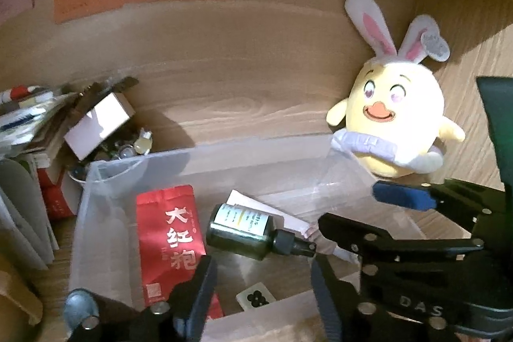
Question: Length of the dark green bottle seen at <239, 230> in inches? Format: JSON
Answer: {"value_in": 3.7}

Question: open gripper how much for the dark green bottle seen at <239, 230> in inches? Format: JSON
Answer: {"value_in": 1.5}

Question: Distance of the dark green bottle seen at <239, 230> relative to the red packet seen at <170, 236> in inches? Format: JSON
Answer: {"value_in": 2.3}

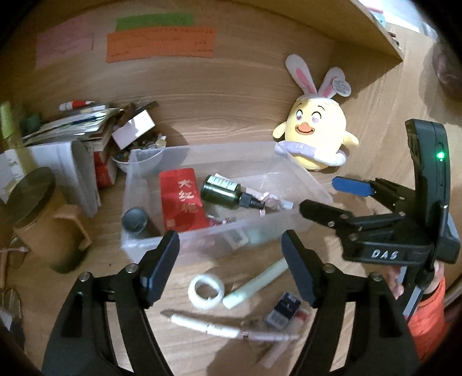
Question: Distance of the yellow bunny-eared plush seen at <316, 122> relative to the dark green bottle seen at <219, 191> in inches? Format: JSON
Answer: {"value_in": 10.0}

